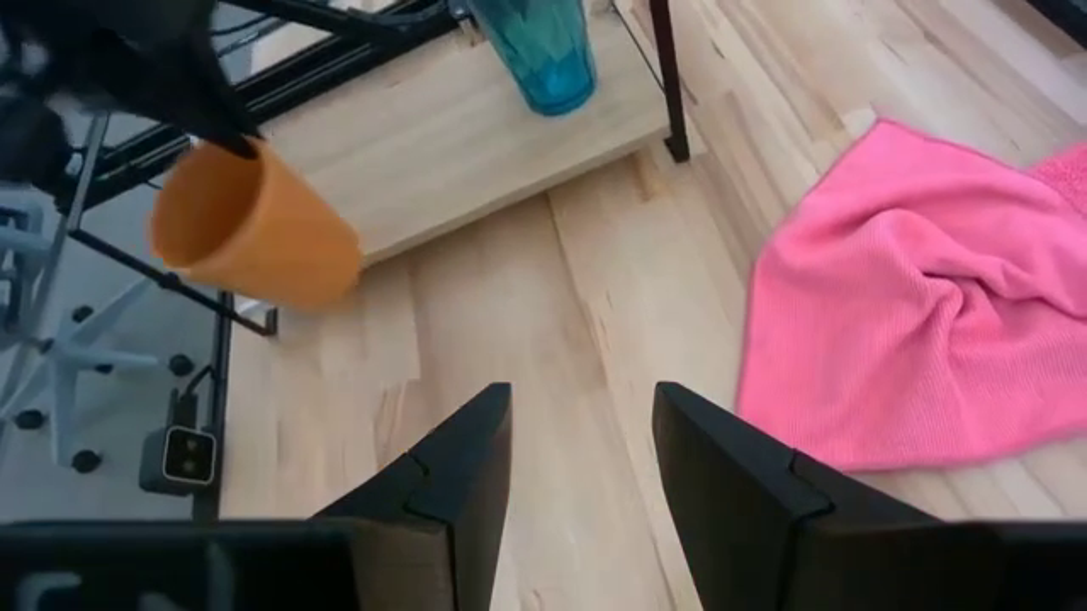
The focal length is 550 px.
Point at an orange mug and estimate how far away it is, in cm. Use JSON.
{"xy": [250, 236], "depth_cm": 28.3}
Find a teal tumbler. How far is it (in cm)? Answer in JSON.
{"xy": [534, 28], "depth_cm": 38.2}
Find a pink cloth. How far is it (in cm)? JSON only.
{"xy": [914, 358], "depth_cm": 30.8}
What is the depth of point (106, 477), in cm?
162.7
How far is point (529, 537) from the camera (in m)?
0.36
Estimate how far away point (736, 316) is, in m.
0.38
